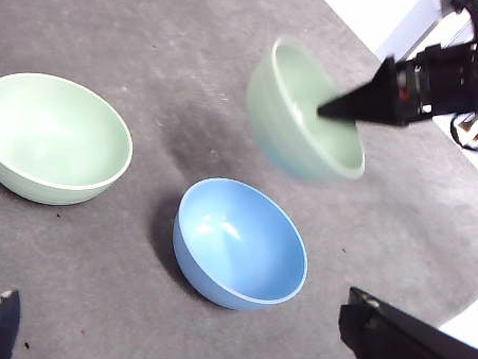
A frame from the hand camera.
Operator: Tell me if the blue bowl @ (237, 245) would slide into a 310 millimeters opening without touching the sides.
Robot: yes
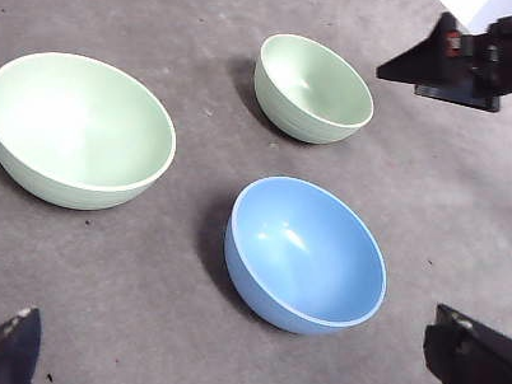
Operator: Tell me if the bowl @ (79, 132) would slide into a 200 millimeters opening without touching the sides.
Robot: yes
